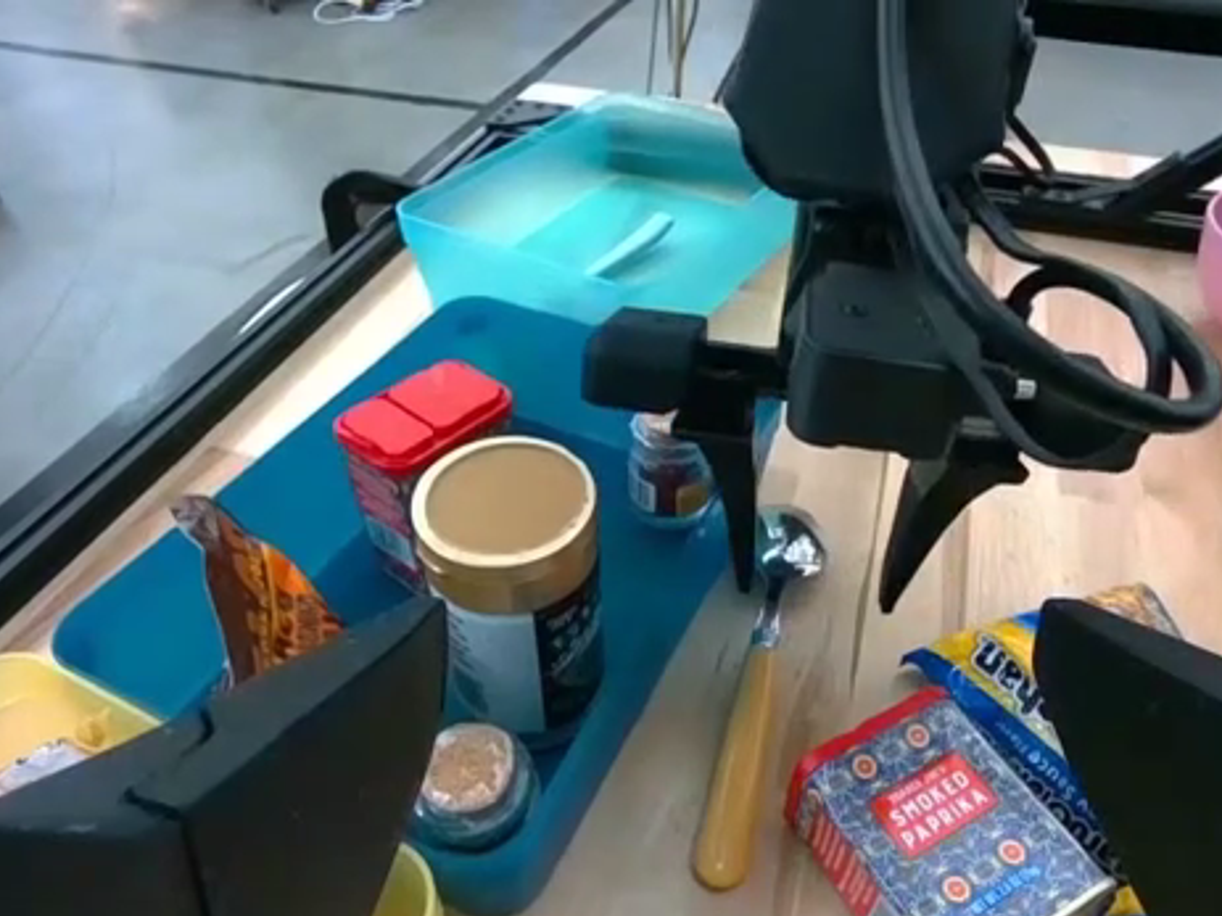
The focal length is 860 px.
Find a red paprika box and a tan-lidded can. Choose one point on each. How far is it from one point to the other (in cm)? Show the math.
Red paprika box: pixel (444, 407), depth ≈ 35.1 cm
Tan-lidded can: pixel (502, 497), depth ≈ 27.6 cm
Difference in the image plane ≈ 5.3 cm
Depth difference = 35.1 - 27.6 = 7.5 cm
Total distance = √(difference in the image plane² + depth difference²) = √(5.3² + 7.5²) = 9.2 cm
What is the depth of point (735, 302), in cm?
57.3
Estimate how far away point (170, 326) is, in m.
2.205
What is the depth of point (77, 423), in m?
1.920
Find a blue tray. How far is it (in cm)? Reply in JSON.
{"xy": [141, 634], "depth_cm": 32.1}
